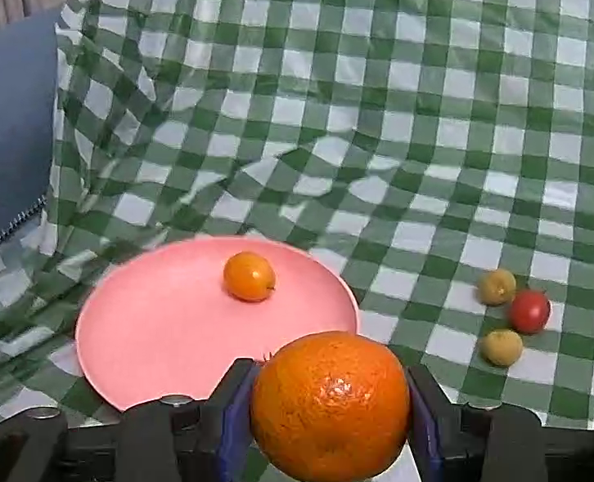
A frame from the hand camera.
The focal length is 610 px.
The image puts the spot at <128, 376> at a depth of 40.0 cm.
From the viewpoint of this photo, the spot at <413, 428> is 11.9 cm away.
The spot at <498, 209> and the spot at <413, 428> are 47.7 cm apart.
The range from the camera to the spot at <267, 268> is 46.3 cm.
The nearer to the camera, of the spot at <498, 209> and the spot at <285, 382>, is the spot at <285, 382>.
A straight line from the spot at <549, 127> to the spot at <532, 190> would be 7.9 cm long.
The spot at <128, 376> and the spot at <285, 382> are 30.8 cm apart.
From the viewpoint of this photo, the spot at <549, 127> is 59.8 cm away.
